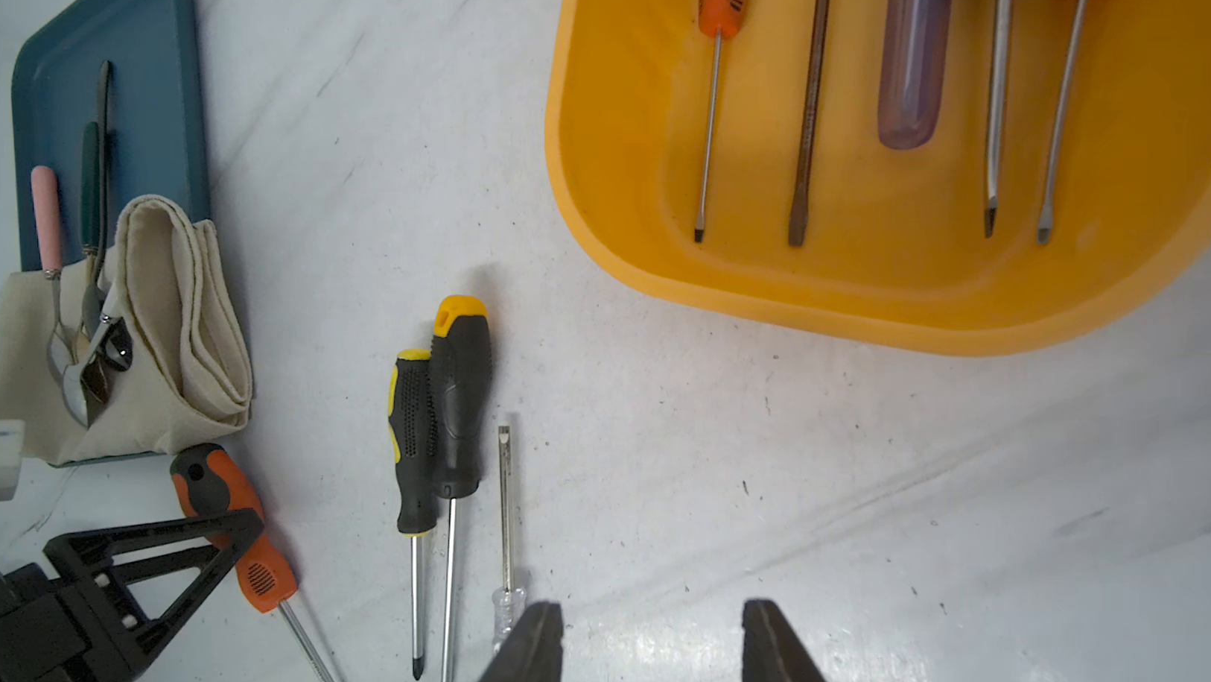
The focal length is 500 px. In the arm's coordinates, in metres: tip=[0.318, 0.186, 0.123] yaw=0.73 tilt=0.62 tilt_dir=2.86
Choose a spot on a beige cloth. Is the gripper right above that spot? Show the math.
Beige cloth: at (181, 396)
Where the gripper would land: (754, 496)
Offset right in the image ~ -0.310 m
Offset up in the image ~ 0.032 m
Image right, in the arm's axes = (cos(yaw), sin(yaw)) = (cos(0.73), sin(0.73)) = (0.745, 0.667)
Image up, in the arm's axes = (-sin(yaw), cos(yaw)) = (-0.667, 0.745)
Move = offset right * image right + offset up * image up = -0.310 * (0.745, 0.667) + 0.032 * (-0.667, 0.745) = (-0.252, -0.183) m
Goal = tip + move = (0.318, 0.186) + (-0.252, -0.183) = (0.066, 0.003) m
Length of the move = sqrt((-0.252)**2 + (-0.183)**2) = 0.311 m
Lined up (within 0.02 m)? 0.311 >= 0.02, so no
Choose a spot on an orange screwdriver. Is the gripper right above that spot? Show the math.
Orange screwdriver: at (211, 484)
Where the gripper would land: (754, 496)
Offset right in the image ~ -0.300 m
Offset up in the image ~ -0.015 m, ignoring height (the point only appears above the landing spot because of the viewpoint)
Image right, in the arm's axes = (cos(yaw), sin(yaw)) = (cos(0.73), sin(0.73)) = (0.745, 0.667)
Image up, in the arm's axes = (-sin(yaw), cos(yaw)) = (-0.667, 0.745)
Move = offset right * image right + offset up * image up = -0.300 * (0.745, 0.667) + (-0.015) * (-0.667, 0.745) = (-0.213, -0.211) m
Goal = tip + move = (0.318, 0.186) + (-0.213, -0.211) = (0.105, -0.025) m
Length of the move = sqrt((-0.213)**2 + (-0.211)**2) = 0.300 m
Lined up (within 0.02 m)? 0.300 >= 0.02, so no
